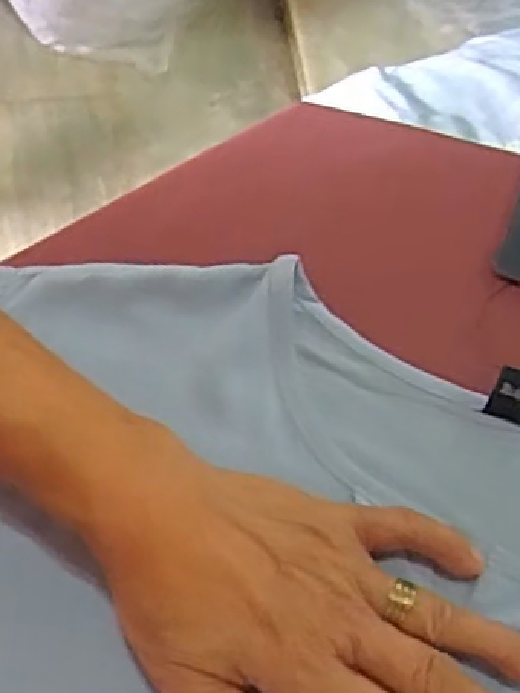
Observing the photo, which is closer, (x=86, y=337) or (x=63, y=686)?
(x=63, y=686)

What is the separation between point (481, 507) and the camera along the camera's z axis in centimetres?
35.5

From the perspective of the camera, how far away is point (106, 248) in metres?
0.38

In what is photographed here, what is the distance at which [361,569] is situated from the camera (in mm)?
318

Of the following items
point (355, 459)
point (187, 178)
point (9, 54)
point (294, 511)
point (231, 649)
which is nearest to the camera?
point (231, 649)

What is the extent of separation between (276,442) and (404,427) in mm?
55

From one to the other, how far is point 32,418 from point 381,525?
0.14m

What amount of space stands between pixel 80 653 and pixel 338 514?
0.11 metres

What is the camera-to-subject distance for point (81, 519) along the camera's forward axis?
298 millimetres

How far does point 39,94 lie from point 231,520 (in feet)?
3.85

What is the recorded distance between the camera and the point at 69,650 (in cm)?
32.3

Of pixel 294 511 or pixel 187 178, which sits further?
pixel 187 178

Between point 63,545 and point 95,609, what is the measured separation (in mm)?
28

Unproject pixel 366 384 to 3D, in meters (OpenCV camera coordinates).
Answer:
(0.045, 0.017, 0.374)

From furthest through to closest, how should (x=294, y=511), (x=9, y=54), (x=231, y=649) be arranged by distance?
(x=9, y=54)
(x=294, y=511)
(x=231, y=649)

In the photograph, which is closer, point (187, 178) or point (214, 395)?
point (214, 395)

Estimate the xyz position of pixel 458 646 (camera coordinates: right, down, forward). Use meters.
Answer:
(0.072, 0.110, 0.314)

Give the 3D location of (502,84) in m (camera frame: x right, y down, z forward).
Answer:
(0.184, -0.197, 0.690)

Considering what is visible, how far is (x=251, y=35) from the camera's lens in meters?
1.44

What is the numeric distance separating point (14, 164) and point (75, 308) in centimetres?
100.6

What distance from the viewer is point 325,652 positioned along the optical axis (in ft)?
0.97

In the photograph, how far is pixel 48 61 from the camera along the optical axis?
1.40 m

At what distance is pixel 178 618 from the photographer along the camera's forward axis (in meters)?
0.29
